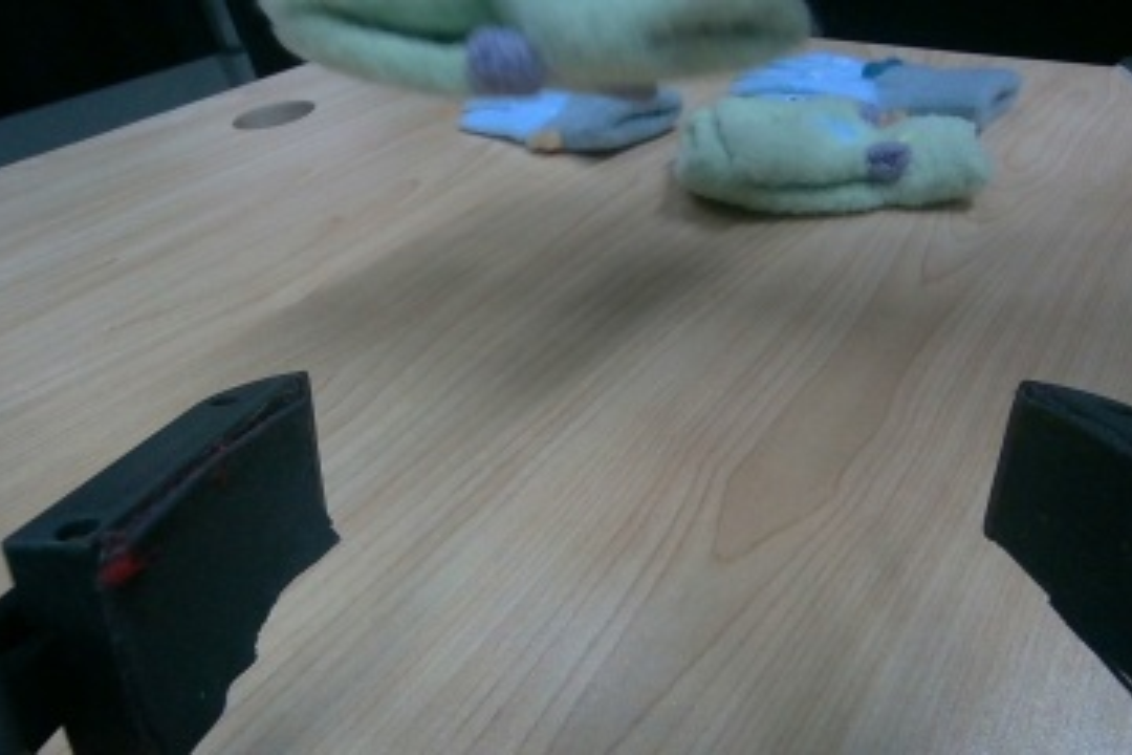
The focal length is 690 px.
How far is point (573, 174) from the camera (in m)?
0.310
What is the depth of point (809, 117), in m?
0.261
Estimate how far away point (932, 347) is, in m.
0.195
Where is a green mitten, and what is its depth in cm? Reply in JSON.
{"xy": [787, 158], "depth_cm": 24.9}
